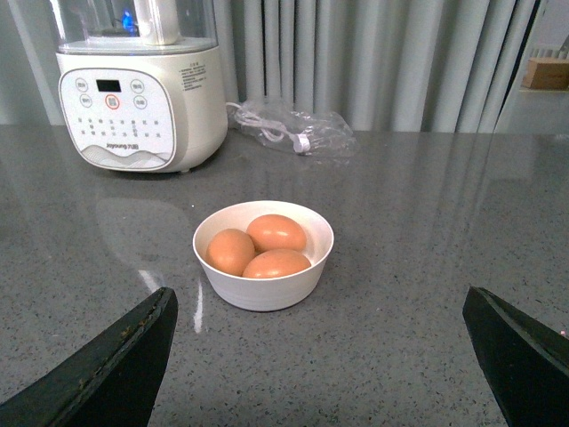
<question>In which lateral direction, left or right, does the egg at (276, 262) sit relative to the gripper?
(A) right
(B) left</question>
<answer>B</answer>
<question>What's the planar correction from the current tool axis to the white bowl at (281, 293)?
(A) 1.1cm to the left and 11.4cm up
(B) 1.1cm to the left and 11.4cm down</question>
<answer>B</answer>
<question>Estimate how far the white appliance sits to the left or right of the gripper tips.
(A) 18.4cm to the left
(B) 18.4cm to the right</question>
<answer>A</answer>
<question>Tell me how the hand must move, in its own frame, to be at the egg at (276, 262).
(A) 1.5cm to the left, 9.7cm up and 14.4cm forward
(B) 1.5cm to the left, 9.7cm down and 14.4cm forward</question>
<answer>B</answer>
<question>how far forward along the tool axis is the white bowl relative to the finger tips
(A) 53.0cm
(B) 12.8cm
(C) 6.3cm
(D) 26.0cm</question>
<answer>B</answer>
